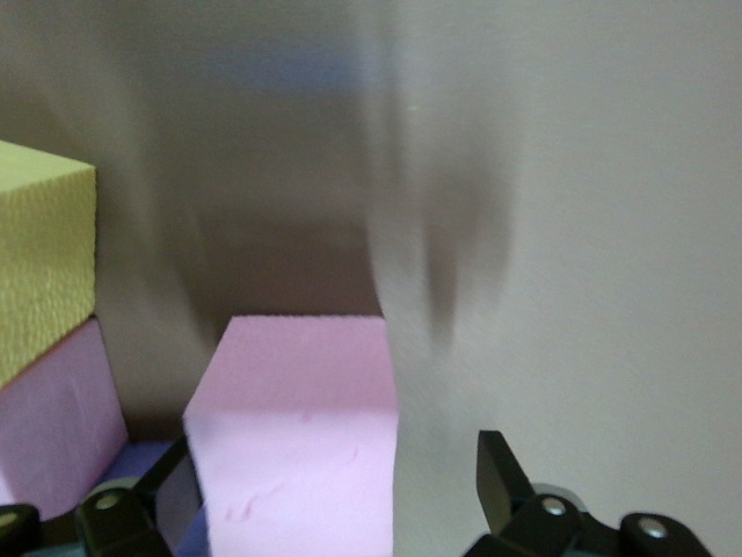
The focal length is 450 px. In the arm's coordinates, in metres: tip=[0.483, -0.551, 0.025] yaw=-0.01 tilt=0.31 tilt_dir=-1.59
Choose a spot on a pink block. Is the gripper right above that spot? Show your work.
Pink block: pixel (297, 448)
Where the gripper would land: (346, 453)
Error right in the image ≈ -0.011 m
Error up in the image ≈ 0.029 m
Image right, in the arm's axes = (cos(yaw), sin(yaw)) = (cos(-0.01), sin(-0.01)) = (1.000, -0.010)
Image up, in the arm's axes = (-sin(yaw), cos(yaw)) = (0.010, 1.000)
Move = error right × image right + error up × image up = -0.011 × (1.000, -0.010) + 0.029 × (0.010, 1.000) = (-0.011, 0.029) m
New position = tip + move = (0.483, -0.551) + (-0.011, 0.029) = (0.472, -0.522) m
Length of the move = √((-0.011)² + 0.029²) = 0.031 m
Lined up (within 0.02 m)? 0.031 ≥ 0.02, so no
